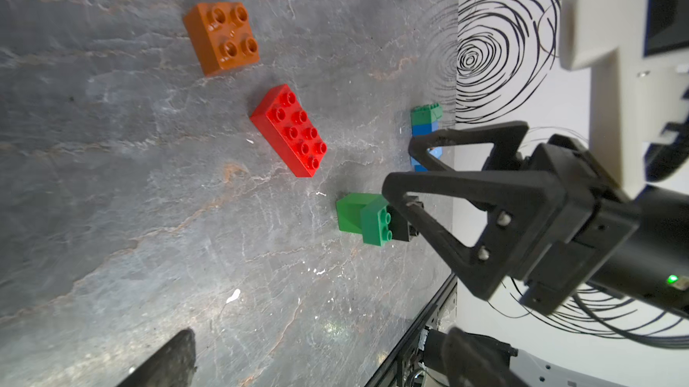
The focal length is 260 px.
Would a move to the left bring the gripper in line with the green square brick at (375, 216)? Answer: No.
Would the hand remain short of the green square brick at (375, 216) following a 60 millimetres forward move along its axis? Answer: Yes.
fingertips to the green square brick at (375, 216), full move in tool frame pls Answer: Right: 52 millimetres / down: 34 millimetres / forward: 135 millimetres.
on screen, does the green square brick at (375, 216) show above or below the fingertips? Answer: Above.
